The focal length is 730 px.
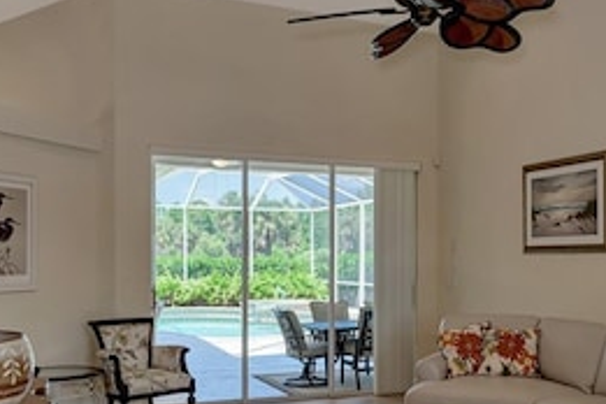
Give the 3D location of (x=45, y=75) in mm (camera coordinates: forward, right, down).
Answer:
(7098, -2296, -1122)

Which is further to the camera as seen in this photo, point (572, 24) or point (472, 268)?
point (472, 268)

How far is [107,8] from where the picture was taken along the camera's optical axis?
21.5 ft

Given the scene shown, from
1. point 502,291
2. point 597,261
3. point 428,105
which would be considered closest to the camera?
point 597,261

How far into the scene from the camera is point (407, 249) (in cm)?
743

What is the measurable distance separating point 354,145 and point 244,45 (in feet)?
4.54

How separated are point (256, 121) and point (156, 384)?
8.35 feet

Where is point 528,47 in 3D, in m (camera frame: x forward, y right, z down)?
(6.12, 1.93, -1.30)

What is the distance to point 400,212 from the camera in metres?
7.45

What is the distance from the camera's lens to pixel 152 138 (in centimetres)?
664

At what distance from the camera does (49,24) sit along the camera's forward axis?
7.06m

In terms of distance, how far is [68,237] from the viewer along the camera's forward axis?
6465 mm

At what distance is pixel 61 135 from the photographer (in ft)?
20.8

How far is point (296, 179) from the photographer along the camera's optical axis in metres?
7.24

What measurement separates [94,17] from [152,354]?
2.93 meters

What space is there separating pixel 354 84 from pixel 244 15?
1.21m

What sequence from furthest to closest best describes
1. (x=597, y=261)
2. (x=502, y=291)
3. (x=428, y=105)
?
(x=428, y=105), (x=502, y=291), (x=597, y=261)

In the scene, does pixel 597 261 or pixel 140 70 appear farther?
pixel 140 70

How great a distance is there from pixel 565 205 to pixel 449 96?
2.15m

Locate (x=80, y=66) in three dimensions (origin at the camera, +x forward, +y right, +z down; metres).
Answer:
(6.80, -1.91, -1.16)

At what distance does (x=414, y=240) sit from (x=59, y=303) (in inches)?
134

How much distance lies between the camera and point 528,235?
603 centimetres
